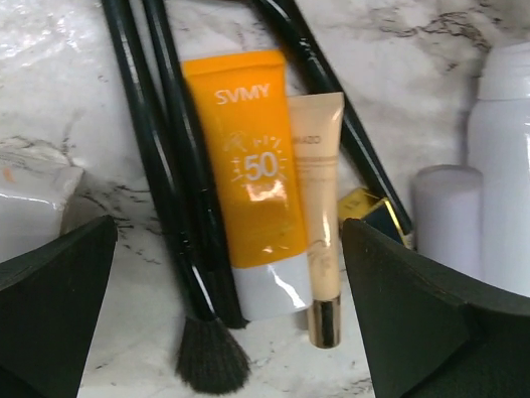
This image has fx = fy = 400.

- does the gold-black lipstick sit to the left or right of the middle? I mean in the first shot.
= right
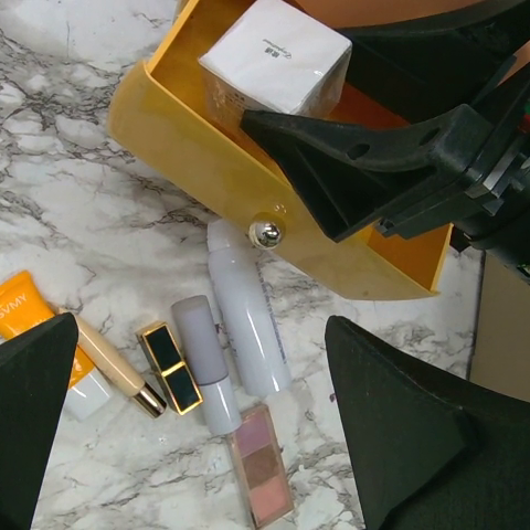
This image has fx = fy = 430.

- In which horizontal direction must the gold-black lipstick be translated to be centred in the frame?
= right
